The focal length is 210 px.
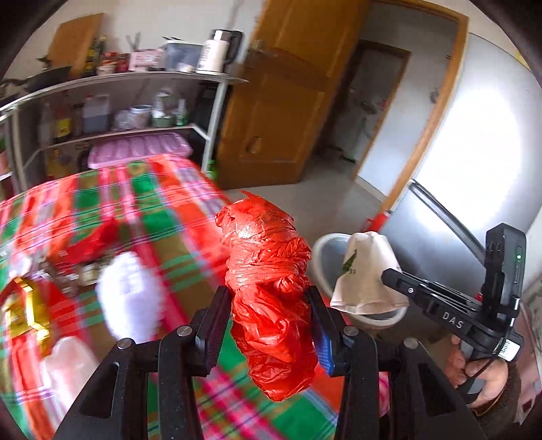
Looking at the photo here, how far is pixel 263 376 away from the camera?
8.8cm

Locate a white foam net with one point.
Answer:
(129, 298)

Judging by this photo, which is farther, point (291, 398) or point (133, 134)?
point (133, 134)

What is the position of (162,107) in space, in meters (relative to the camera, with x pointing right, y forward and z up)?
(-0.580, 0.868, 0.707)

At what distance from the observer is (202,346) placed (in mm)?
66

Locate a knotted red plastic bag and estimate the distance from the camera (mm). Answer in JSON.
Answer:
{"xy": [271, 298], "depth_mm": 92}

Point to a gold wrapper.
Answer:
[27, 315]

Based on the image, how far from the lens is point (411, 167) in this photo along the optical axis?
3.259 ft

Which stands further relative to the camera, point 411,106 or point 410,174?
point 411,106

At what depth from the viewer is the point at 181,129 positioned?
1.096 metres

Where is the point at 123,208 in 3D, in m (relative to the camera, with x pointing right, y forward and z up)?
(-0.229, 0.267, 0.044)

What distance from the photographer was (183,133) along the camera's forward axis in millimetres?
1144

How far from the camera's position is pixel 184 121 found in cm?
103.1

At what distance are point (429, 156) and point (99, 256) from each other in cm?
88.2

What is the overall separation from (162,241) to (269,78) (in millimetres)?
1155

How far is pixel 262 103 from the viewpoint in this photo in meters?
1.053

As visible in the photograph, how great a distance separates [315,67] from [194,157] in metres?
1.013

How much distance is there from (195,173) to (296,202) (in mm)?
1213

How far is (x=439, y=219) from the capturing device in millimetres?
536
